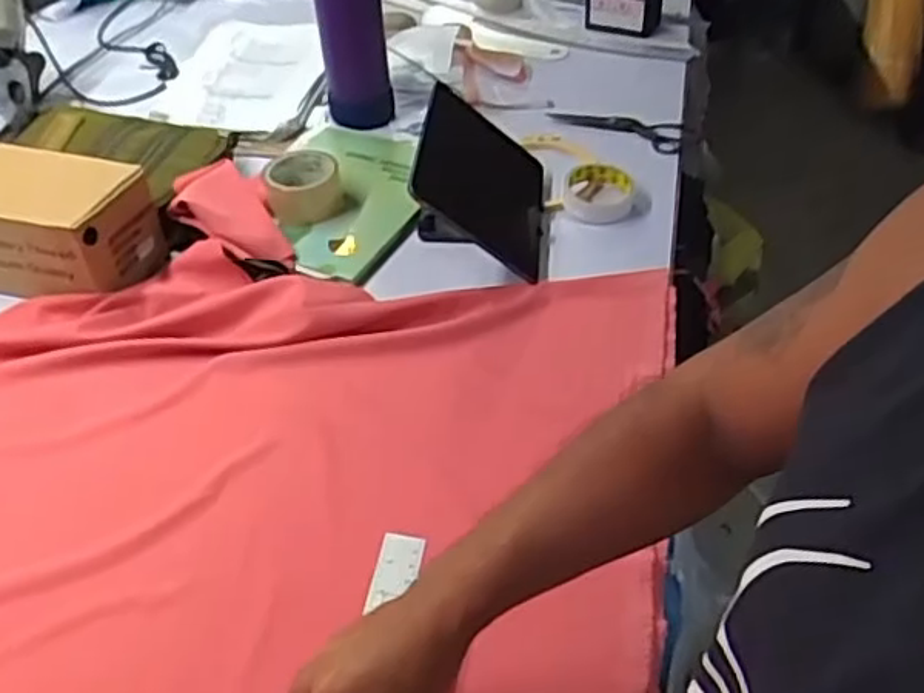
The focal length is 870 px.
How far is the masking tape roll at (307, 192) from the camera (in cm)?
105.2
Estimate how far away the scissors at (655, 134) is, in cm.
119.0
